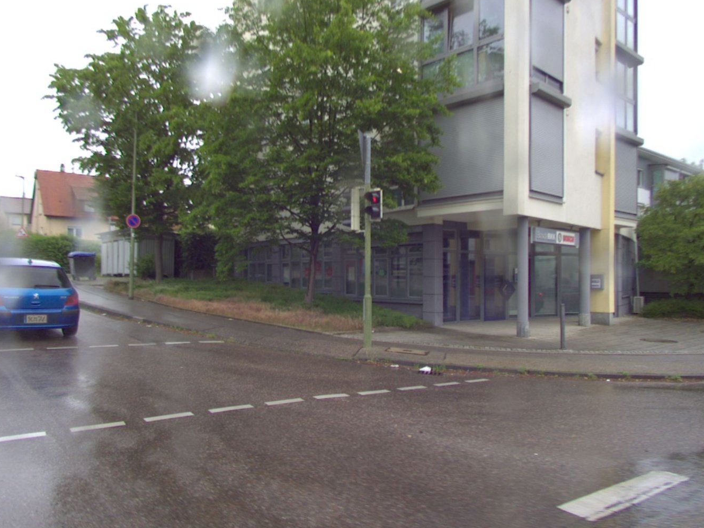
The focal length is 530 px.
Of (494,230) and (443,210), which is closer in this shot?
(443,210)

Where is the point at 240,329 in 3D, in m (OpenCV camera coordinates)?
(-2.58, 1.47, 11.95)

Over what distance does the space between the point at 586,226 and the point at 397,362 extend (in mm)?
9778

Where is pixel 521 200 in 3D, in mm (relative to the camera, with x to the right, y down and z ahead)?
(3987, -1461, 12952)

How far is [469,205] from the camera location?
14039mm

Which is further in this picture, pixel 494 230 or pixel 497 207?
pixel 494 230

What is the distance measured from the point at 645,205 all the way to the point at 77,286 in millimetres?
19792

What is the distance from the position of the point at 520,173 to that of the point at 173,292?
1058 cm

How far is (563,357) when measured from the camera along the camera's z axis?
1031cm

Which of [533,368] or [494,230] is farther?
[494,230]

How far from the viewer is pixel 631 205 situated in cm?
1855

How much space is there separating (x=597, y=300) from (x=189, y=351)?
13204 millimetres

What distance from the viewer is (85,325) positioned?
348 inches

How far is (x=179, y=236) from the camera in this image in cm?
2490

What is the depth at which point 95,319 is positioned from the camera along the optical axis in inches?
351

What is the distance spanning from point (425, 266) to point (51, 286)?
412 inches

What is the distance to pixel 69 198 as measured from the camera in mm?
54515

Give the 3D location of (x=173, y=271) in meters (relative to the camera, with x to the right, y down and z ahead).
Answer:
(-8.58, 0.33, 24.75)

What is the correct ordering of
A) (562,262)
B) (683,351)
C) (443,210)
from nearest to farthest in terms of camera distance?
(683,351)
(443,210)
(562,262)

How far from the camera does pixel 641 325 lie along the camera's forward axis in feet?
55.5

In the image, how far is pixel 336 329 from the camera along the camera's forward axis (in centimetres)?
1253

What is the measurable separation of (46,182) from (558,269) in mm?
54250

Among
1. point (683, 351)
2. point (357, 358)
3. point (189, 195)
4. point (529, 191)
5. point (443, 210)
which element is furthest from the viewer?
point (189, 195)
